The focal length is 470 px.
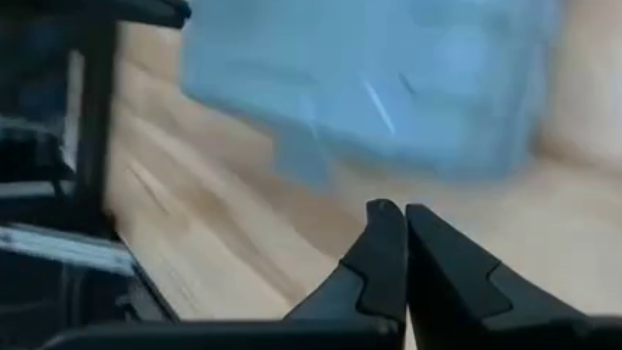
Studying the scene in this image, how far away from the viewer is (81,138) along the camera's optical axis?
0.552 meters

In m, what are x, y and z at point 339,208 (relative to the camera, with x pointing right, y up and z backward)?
(0.016, -0.017, -0.250)

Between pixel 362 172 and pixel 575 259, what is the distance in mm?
109

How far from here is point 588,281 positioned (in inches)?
5.96

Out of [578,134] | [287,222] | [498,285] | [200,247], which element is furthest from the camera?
[200,247]

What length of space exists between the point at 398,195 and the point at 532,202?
0.066m

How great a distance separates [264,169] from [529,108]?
0.184 m

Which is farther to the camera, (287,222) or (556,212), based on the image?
(287,222)

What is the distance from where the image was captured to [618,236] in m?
0.143

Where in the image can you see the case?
(379, 30)

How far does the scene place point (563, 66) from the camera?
15.3cm

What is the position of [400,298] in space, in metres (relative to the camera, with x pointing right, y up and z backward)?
(0.012, -0.017, -0.064)

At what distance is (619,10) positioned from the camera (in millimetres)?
137

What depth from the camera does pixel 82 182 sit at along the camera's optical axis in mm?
564

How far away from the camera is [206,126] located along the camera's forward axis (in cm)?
36.7

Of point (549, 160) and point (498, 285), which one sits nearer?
point (498, 285)

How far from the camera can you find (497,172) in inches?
6.28

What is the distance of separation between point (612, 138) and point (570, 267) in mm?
47
